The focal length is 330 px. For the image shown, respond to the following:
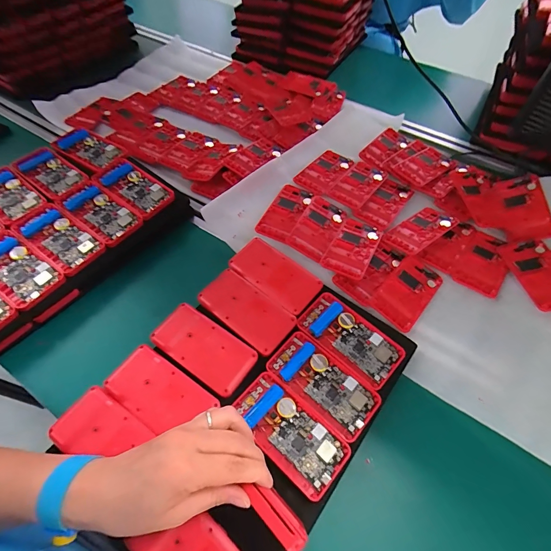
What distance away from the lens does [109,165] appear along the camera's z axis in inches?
20.07

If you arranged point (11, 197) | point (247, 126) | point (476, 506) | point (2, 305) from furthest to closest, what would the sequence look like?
point (247, 126)
point (11, 197)
point (2, 305)
point (476, 506)

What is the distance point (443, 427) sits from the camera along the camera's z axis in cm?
36.2

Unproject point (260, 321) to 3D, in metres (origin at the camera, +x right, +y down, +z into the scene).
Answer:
(-0.018, 0.056, 0.407)

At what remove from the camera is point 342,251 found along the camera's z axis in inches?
18.96

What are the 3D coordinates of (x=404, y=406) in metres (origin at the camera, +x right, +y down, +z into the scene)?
(0.144, 0.146, 0.373)

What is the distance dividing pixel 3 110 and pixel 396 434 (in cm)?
87.5

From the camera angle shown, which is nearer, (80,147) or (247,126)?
(80,147)

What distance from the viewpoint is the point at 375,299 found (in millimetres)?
431

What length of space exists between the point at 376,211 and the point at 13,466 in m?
0.534

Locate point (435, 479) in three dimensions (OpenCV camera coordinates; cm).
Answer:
(16.4, 21.0, 34.2)

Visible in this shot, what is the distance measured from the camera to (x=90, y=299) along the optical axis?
0.437 meters

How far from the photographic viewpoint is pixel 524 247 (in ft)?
1.603

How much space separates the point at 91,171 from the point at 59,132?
0.599 feet

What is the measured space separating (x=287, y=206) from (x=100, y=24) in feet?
1.929

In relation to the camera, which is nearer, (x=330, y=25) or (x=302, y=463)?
(x=302, y=463)

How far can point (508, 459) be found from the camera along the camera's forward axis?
0.342 meters

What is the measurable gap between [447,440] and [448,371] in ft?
0.248

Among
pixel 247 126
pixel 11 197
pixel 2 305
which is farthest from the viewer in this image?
pixel 247 126

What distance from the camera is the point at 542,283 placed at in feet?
1.462

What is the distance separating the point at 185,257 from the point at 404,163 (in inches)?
16.16

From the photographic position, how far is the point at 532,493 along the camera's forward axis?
0.325 m
